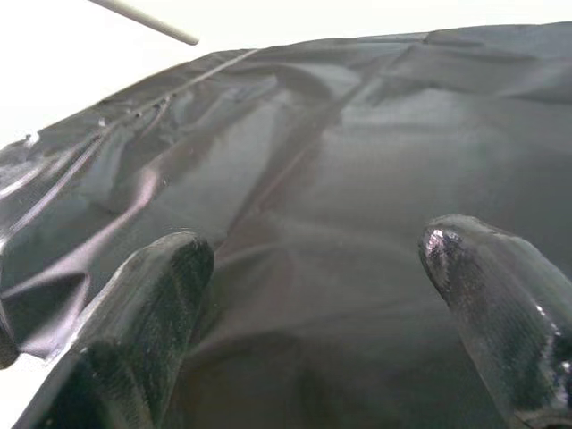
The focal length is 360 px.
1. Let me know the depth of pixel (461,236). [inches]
3.3
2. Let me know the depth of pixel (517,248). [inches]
2.9
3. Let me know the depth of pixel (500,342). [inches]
2.7
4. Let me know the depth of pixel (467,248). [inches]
3.2
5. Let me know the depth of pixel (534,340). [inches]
2.4
